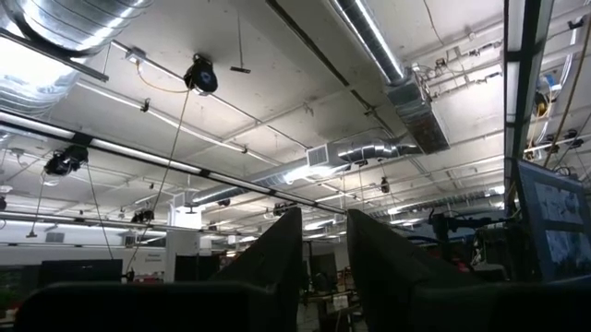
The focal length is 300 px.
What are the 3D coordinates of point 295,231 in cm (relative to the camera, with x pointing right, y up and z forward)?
(-0.1, -1.8, 8.5)

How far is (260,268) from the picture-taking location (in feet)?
0.206

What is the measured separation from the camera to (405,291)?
61mm

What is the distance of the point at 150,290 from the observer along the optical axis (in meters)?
0.035

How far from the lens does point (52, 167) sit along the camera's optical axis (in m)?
2.362

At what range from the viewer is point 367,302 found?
0.276 ft

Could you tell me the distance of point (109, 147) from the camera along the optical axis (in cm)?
171.1

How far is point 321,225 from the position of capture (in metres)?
3.826

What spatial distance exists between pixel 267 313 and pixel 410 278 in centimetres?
3.1

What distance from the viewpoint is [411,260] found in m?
0.067

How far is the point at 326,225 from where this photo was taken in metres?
3.841

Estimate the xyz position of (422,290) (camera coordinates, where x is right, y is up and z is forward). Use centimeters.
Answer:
(2.3, -2.3, 5.5)

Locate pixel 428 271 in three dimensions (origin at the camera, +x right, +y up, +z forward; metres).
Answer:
(0.027, -0.021, 0.062)

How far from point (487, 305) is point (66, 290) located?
0.171 ft
